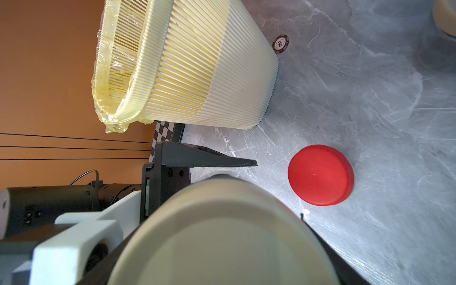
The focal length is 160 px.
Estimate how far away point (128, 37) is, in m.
0.328
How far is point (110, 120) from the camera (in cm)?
20.2
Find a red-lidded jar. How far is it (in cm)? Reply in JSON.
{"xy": [320, 175], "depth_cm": 18.9}
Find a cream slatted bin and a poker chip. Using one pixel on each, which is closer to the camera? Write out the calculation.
Cream slatted bin: at (184, 68), depth ≈ 19.2 cm
Poker chip: at (280, 44), depth ≈ 38.0 cm
Depths: 19.2 < 38.0
Answer: cream slatted bin
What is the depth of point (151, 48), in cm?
15.3
